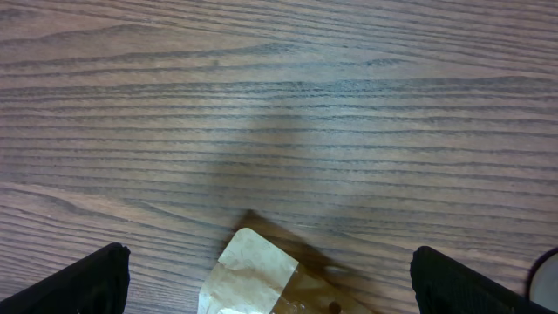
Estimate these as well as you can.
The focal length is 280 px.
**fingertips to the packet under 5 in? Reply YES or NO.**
YES.

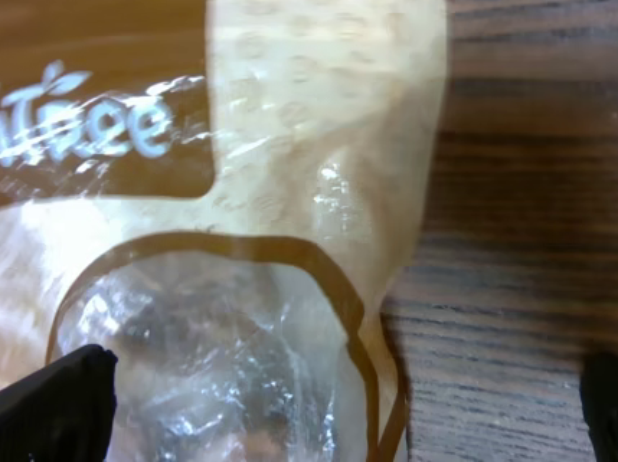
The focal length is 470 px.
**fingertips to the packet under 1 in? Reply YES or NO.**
NO.

